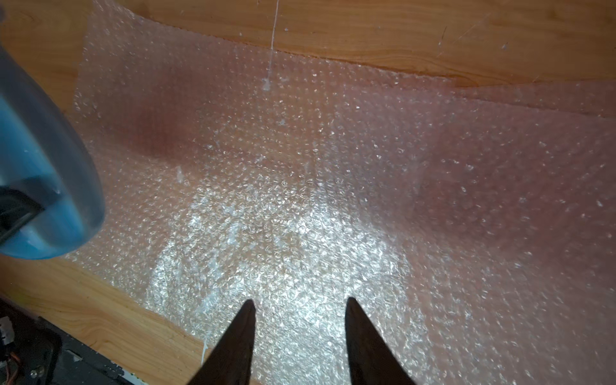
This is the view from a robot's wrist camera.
how far ahead along the gripper direction is the bubble wrap at pixel (300, 167)
Reply in plain English. -> 14.5 cm or so.
What lateral and vertical jog brings the TCP onto the line toward the bubble wrap at pixel (300, 167)? Reply in plain English. -> Go 0.3 cm to the left and 0.6 cm up.
